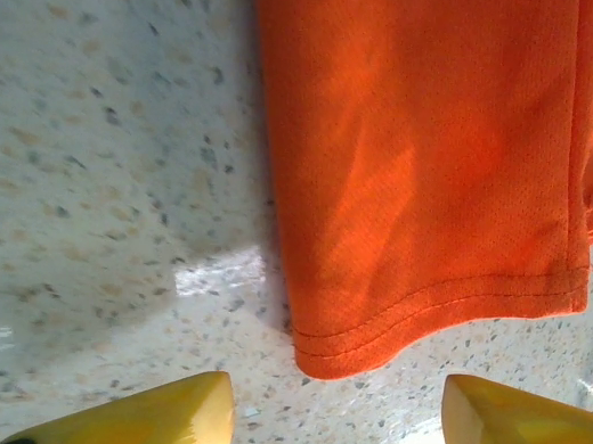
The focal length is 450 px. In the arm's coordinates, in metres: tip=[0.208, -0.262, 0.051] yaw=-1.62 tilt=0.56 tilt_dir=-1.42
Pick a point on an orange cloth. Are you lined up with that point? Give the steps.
Orange cloth: at (479, 118)
Spot straight below the gripper: (262, 312)
Offset right in the image ≈ 0.064 m
Offset up in the image ≈ 0.050 m
Image right, in the arm's axes = (cos(yaw), sin(yaw)) = (cos(-1.62), sin(-1.62)) = (-0.049, -0.999)
Image up, in the arm's axes = (-sin(yaw), cos(yaw)) = (0.999, -0.049)
Move = offset right × image right + offset up × image up = 0.064 × (-0.049, -0.999) + 0.050 × (0.999, -0.049) = (0.047, -0.066) m
Goal = tip + move = (0.208, -0.262) + (0.047, -0.066) = (0.255, -0.328) m
Length of the move = √(0.047² + (-0.066)²) = 0.081 m
Lined up (within 0.02 m)? 0.081 ≥ 0.02, so no
